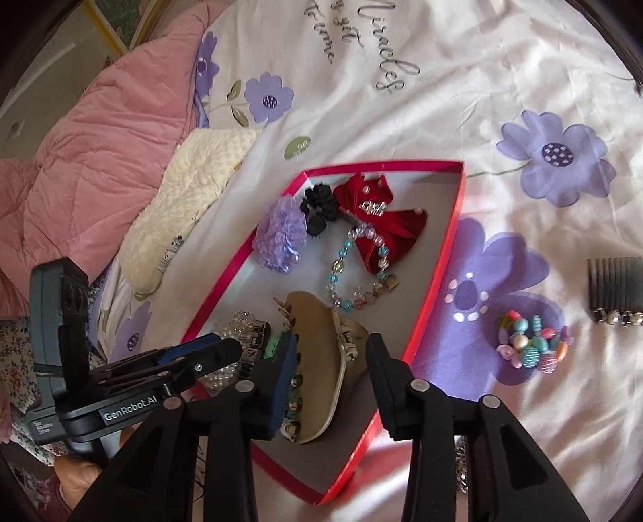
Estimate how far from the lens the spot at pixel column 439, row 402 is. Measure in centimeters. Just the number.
6.8

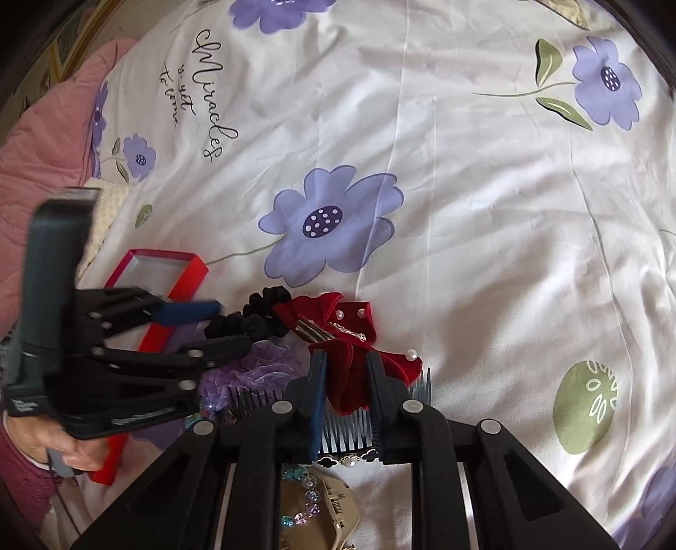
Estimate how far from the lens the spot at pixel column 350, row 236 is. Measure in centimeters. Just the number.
24.5

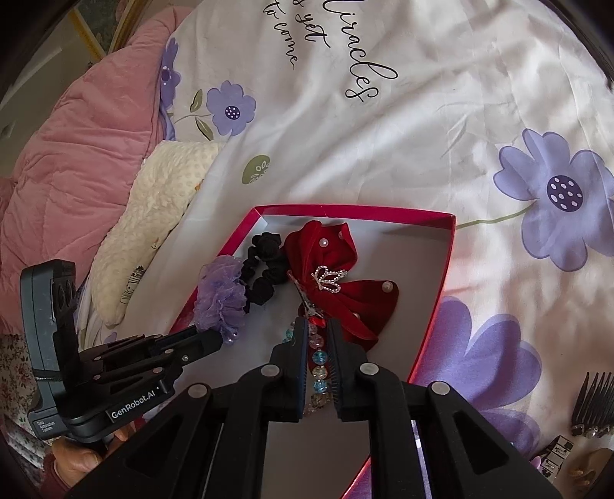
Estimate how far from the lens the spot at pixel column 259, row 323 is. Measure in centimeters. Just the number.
19.3

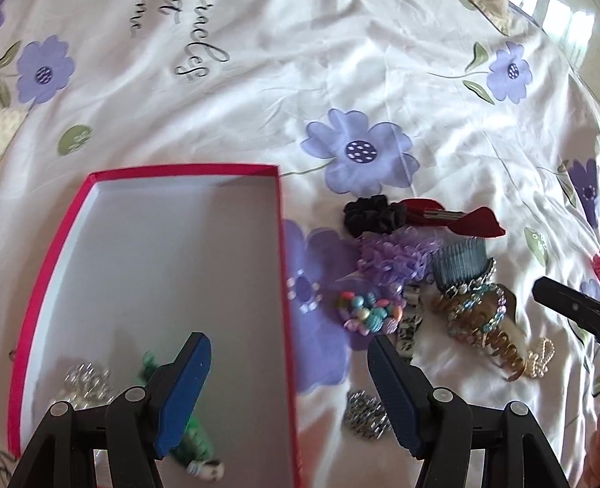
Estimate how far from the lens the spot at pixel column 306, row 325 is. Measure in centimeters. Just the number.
21.4

